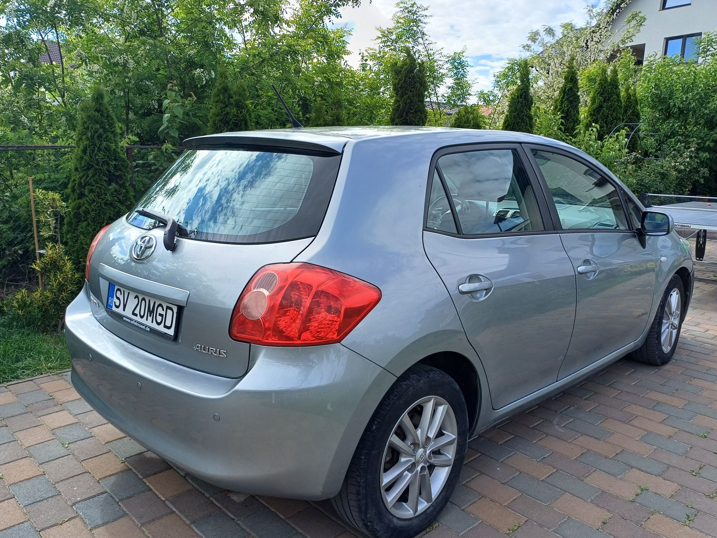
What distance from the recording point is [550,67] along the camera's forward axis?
67.3 feet

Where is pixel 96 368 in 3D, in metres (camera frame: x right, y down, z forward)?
(-1.12, 0.42, 2.48)

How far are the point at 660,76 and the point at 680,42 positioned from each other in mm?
16866

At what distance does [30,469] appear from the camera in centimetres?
287

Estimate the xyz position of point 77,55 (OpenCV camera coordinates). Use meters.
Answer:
(-3.31, -2.51, 6.84)

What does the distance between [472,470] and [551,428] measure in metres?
0.75

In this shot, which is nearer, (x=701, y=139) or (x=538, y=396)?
(x=538, y=396)

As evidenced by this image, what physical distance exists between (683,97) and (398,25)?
7062mm

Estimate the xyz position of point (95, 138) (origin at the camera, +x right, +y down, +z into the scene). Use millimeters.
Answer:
(-2456, -1221, 5417)

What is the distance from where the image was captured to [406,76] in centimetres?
921

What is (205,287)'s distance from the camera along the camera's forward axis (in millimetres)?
2096

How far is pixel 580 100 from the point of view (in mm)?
15638

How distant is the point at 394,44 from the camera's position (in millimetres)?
13539

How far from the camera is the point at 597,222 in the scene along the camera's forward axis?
11.6ft

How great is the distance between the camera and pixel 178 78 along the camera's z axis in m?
7.54

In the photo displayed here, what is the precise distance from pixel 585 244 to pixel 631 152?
11381 millimetres

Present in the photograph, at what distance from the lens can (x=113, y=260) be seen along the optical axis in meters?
2.57

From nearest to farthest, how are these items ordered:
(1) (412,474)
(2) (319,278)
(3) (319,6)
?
(2) (319,278) → (1) (412,474) → (3) (319,6)

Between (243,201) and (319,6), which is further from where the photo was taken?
(319,6)

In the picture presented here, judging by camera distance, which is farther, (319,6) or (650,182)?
(650,182)

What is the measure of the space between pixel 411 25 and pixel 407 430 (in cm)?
1310

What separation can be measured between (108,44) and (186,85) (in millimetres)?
1010

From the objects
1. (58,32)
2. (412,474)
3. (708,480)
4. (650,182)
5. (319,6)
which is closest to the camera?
(412,474)
